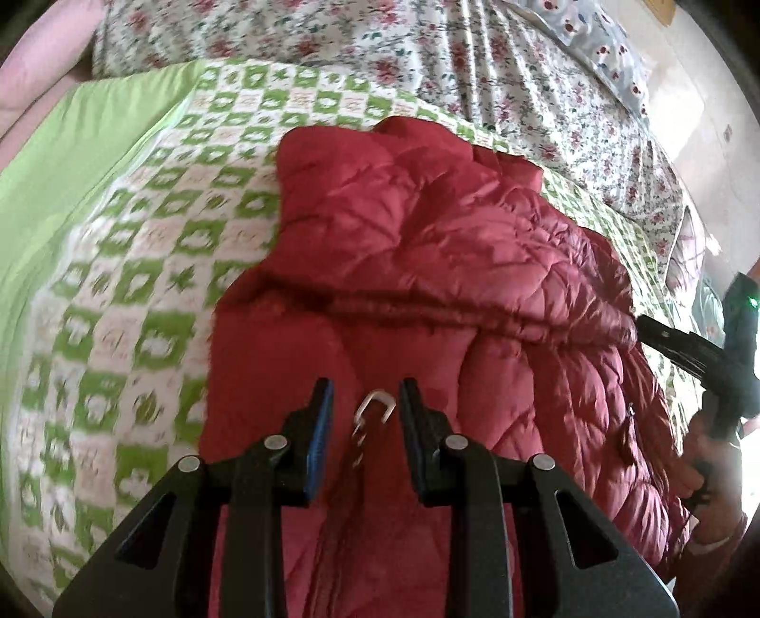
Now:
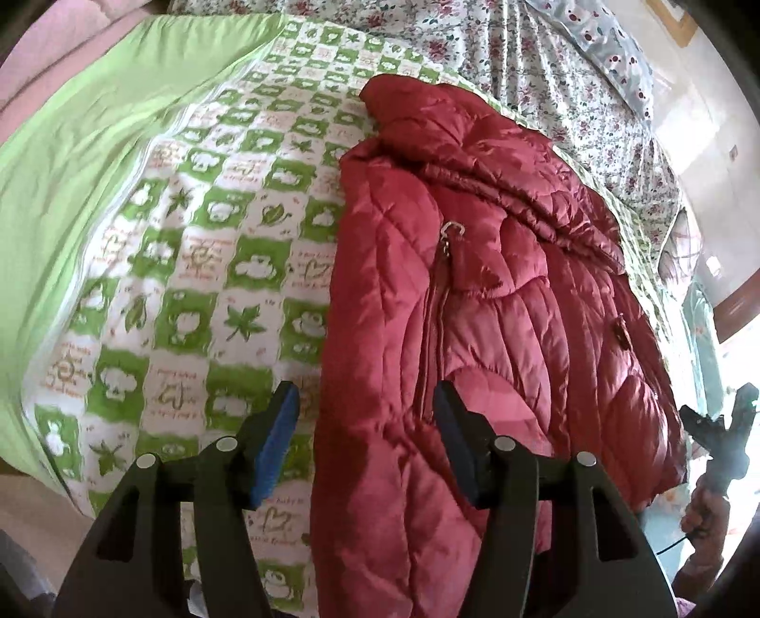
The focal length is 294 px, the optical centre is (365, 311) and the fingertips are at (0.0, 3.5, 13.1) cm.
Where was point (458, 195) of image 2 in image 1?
[392, 332]
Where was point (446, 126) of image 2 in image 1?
[371, 216]
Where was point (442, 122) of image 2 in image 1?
[364, 210]
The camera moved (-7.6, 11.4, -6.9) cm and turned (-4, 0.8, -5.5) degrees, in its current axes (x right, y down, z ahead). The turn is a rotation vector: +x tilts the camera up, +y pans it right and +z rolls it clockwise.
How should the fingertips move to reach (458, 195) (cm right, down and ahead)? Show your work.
Same point in image 1: (392, 332)
Lens distortion: too large to triangulate
Depth ≈ 25.6 cm
Right of the camera ≈ 8.9 cm
Down from the camera ≈ -11.1 cm
From the fingertips = (right, down, depth) - fingertips = (8.9, -11.1, 25.6) - (0.0, 3.5, 13.1) = (8.9, -14.6, 12.5) cm
Between the fingers? no
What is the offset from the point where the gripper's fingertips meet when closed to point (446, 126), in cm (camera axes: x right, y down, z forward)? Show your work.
Same point in image 1: (371, 216)
Lens distortion: too large to triangulate
Depth ≈ 25.0 cm
Right of the camera ≈ 8.3 cm
Down from the camera ≈ -18.9 cm
From the fingertips = (right, down, depth) - fingertips = (8.3, -18.9, 25.0) - (0.0, 3.5, 13.1) = (8.3, -22.4, 11.9) cm
Between the fingers? no
